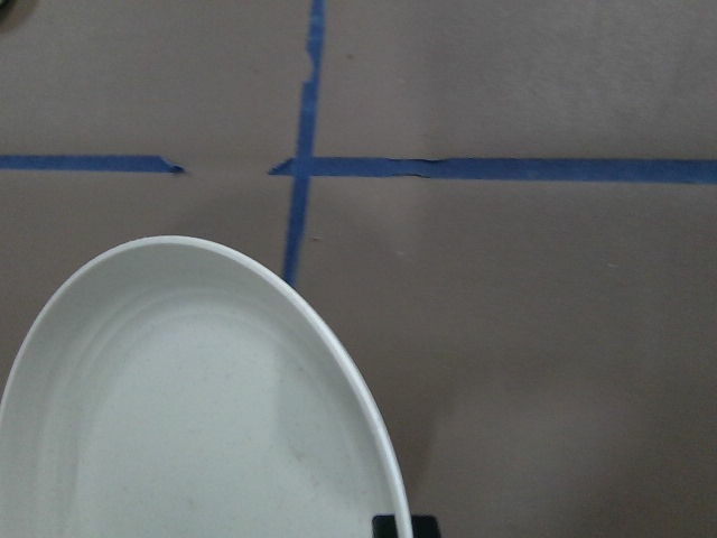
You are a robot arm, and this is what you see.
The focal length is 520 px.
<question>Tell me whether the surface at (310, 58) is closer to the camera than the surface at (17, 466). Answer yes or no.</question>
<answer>No</answer>
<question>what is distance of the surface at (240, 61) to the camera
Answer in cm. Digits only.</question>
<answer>28.8</answer>
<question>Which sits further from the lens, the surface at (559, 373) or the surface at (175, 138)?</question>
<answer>surface at (175, 138)</answer>
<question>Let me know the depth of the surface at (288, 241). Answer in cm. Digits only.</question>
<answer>26.7</answer>
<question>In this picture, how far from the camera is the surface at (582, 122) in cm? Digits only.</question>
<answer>22.8</answer>
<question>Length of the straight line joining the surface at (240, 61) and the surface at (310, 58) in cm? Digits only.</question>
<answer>4.3</answer>
